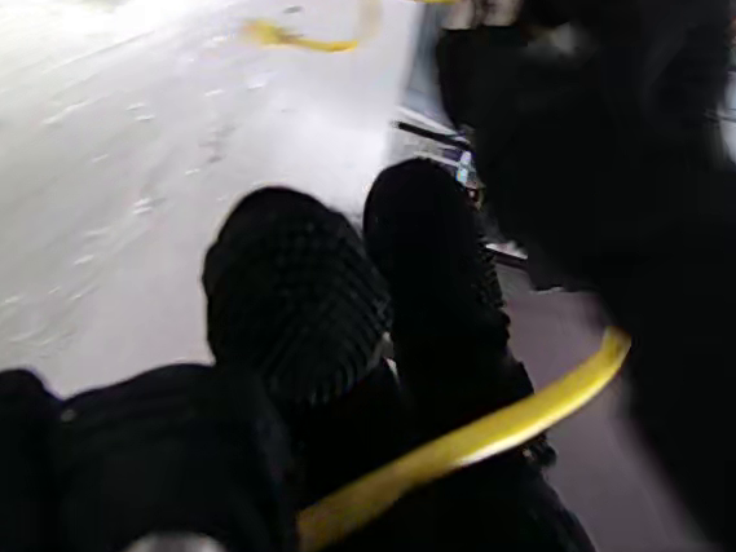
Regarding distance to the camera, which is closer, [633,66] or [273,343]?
[273,343]

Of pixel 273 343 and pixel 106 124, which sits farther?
pixel 106 124

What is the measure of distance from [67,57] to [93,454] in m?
0.26

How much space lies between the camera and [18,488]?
0.06 meters

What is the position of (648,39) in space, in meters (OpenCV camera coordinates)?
(0.084, -0.071, 0.203)

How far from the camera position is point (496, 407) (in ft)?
0.36

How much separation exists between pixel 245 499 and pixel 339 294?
0.03 meters

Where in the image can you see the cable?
(458,441)

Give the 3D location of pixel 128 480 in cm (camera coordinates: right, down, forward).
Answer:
(-2.0, 1.7, 6.1)

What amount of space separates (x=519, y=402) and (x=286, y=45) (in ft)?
1.41

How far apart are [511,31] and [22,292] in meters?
0.23

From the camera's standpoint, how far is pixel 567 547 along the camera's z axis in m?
0.10

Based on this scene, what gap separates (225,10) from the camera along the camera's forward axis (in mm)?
389

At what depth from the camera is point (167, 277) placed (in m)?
0.45

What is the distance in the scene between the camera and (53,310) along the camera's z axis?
33.9cm

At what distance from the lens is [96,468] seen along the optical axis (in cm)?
6.3

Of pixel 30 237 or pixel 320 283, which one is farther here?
pixel 30 237

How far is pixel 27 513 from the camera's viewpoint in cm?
6.3
